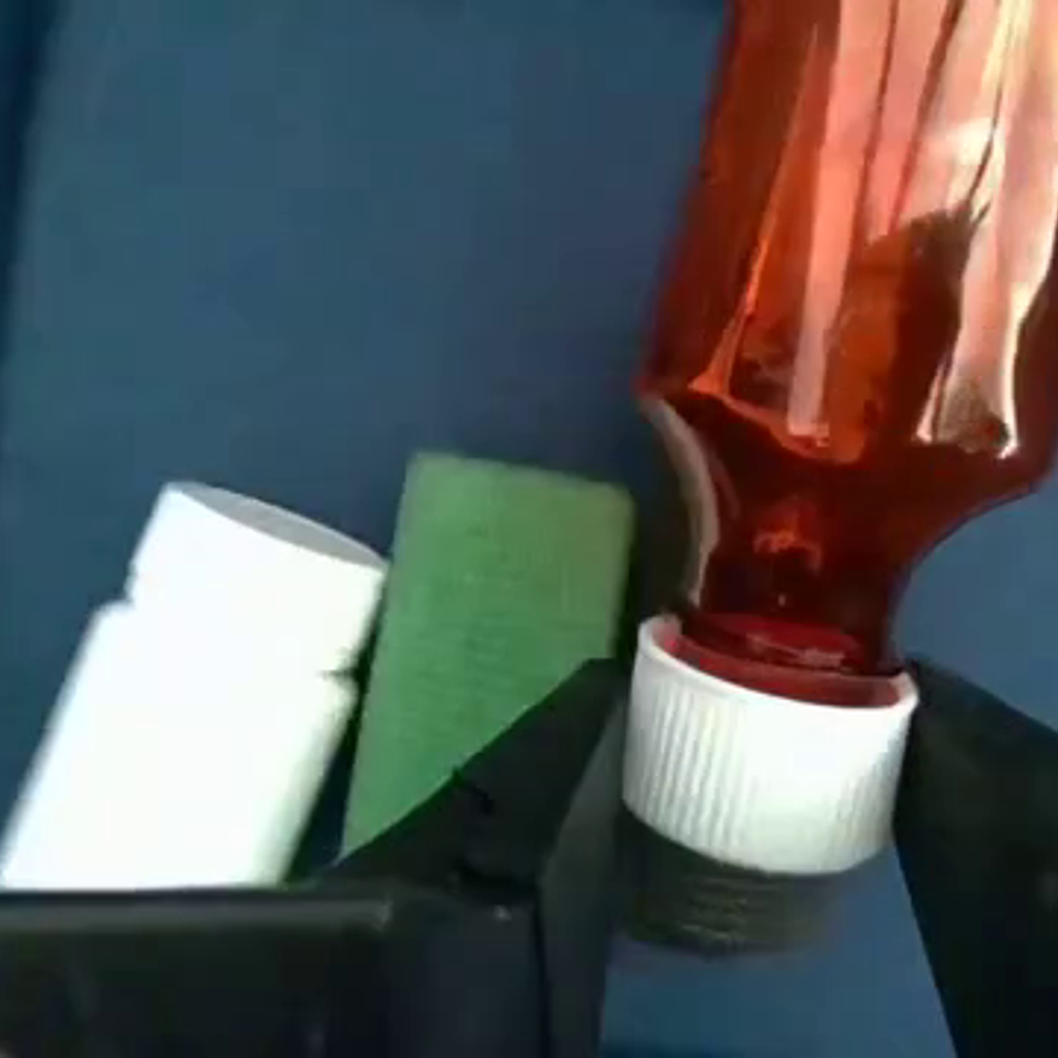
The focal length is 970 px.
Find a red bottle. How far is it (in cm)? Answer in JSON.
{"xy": [871, 312], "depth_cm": 8.6}
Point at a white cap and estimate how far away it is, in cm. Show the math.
Pixel: (759, 768)
Endpoints: (630, 729), (896, 779)
Apparent size = √((896 - 630)² + (779 - 729)²) = 271 px
Real size ≈ 2.6 cm
Distance = focal length × real size / apparent size = 970 × 2.6 / 271 = 9.3 cm
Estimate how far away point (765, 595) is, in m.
0.10
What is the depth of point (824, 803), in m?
0.09
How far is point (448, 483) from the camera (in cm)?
12.9
